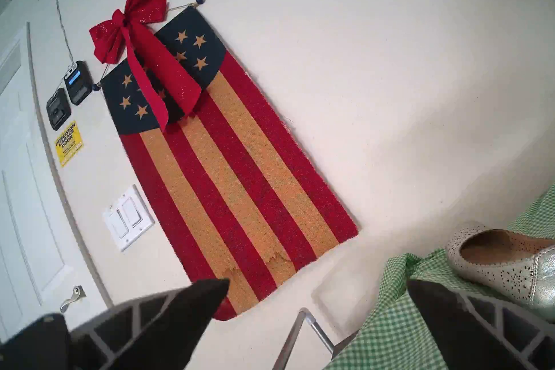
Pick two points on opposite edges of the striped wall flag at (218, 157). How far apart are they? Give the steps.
Physical size ≈ 33.3 cm
Endpoints: (151, 205), (278, 116)
Size in the image = sqrt((278 - 151)^2 + (205 - 116)^2) = 155 px
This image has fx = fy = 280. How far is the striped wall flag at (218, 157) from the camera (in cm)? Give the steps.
Distance from the camera = focal length * physical size / size in the image = 280 * 33.3 / 155 = 60.2 cm
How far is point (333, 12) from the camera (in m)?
0.584
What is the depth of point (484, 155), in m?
0.510
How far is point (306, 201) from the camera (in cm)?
54.3
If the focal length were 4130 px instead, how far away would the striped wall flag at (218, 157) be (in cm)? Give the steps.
Distance from the camera = focal length * physical size / size in the image = 4130 * 33.3 / 155 = 887.3 cm
